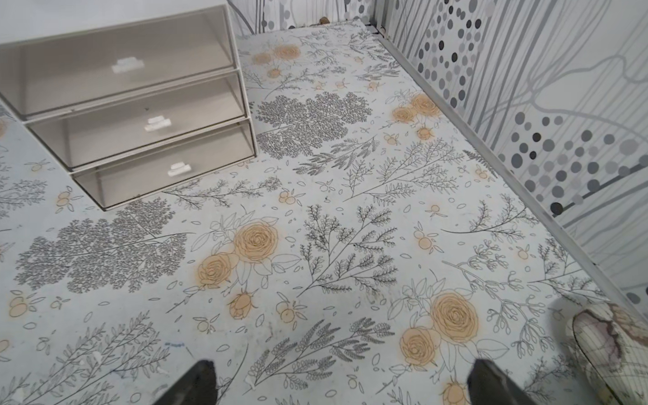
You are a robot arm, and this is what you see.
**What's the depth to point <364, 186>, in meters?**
0.323

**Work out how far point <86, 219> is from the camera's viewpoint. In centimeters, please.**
29.5

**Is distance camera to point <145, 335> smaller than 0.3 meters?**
yes

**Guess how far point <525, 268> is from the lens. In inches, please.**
10.7

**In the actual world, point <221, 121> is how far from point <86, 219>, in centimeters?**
14.9

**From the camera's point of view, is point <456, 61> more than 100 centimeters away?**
no

